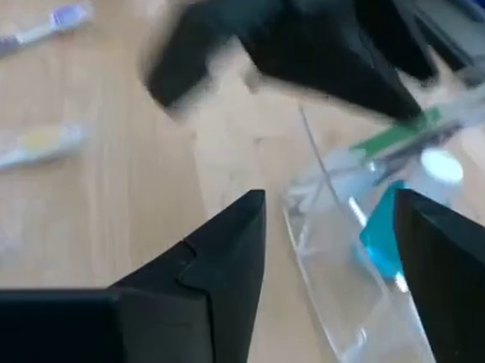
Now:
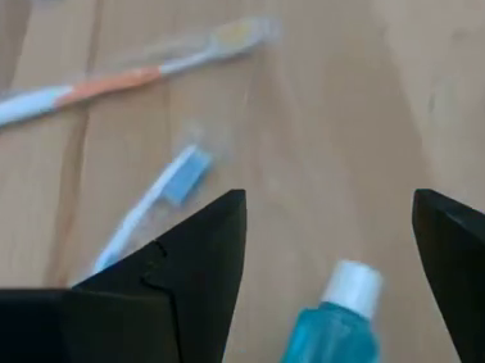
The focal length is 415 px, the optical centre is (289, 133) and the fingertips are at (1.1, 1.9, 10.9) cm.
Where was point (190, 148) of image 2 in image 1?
out of view
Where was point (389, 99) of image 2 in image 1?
[184, 197]
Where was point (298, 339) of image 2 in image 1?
out of view
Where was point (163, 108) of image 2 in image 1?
out of view
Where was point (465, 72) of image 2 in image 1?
[253, 172]
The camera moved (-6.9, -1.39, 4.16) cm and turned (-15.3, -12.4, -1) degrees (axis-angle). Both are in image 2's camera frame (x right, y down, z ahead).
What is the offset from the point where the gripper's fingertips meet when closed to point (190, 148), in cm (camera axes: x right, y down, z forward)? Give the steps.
Same point in image 1: out of view, so can't triangulate
Depth ≈ 21.5 cm
Right of the camera = (x − centre x) × depth ÷ focal length = (190 − 289) × 21.5 ÷ 415 = -5.1 cm
Down from the camera = (y − centre y) × depth ÷ focal length = (148 − 133) × 21.5 ÷ 415 = 0.8 cm
From the fingertips = (right, down, depth) − fingertips = (-5.1, 0.8, 21.5) − (1.1, 1.9, 10.9) = (-6.2, -1.1, 10.6) cm
Between the fingers? no
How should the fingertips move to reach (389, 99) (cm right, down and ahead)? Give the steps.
Same point in image 1: (184, 197)
Lens distortion: small
Corrected for the turn = (184, 197) rotated by (15.3, 12.4, 1) degrees = (277, 84)
Shift in x = 277 − 389 = -112 px
Pixels from centre = 277 − 289 = -12 px
Depth = (focal length × move right − pixels from centre × move ahead) ÷ shift = (415 × (-6.9) − (-12) × 4.16) ÷ (-112) = (-2863.5 − (-49.92)) ÷ (-112) = -2813.58 ÷ (-112) = 25.1 cm
Right of the camera = (x − centre x) × depth ÷ focal length = (389 − 289) × 25.1 ÷ 415 = 6.0 cm
Down from the camera = (y − centre y) × depth ÷ focal length = (99 − 133) × 25.1 ÷ 415 = -2.1 cm
From the fingertips = (right, down, depth) − fingertips = (6.0, -2.1, 25.1) − (1.1, 1.9, 10.9) = (4.9, -4.0, 14.2) cm
Between the fingers? no
